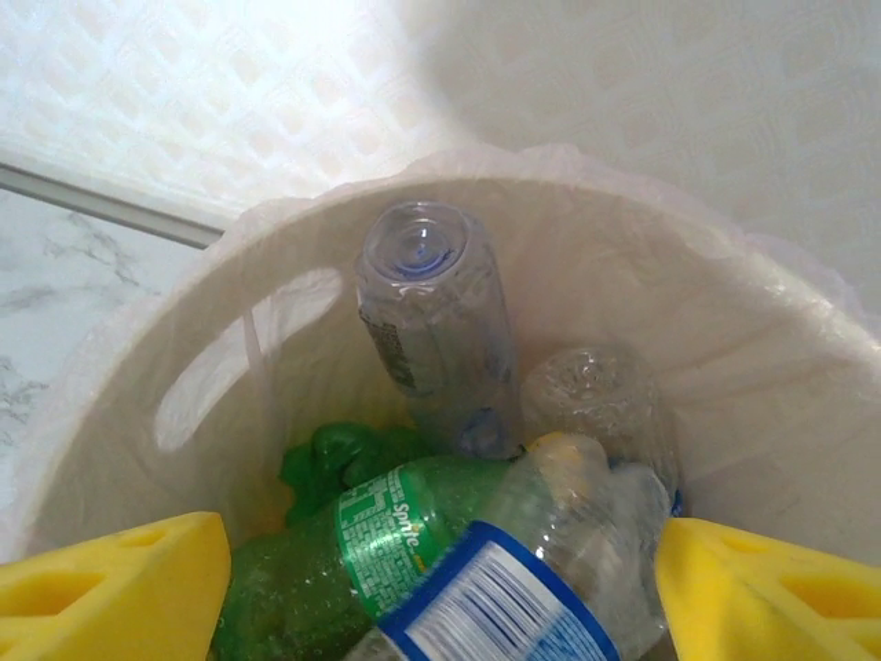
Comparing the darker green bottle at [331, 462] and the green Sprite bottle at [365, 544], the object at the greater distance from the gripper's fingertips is the darker green bottle.
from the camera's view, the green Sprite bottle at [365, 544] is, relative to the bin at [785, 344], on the left.
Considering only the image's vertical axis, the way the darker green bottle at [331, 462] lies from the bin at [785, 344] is down.
